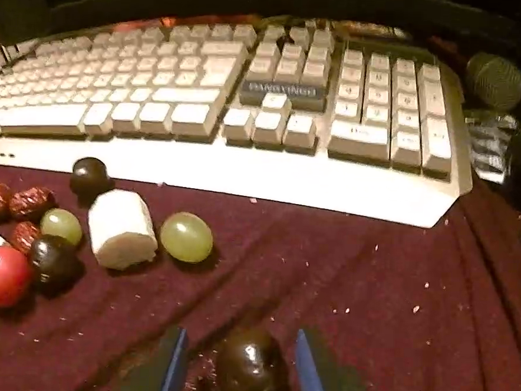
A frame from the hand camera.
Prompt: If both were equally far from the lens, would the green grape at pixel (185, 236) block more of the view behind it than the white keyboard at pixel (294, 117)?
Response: no

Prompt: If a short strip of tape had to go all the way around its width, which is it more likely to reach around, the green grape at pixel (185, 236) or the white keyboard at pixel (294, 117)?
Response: the green grape

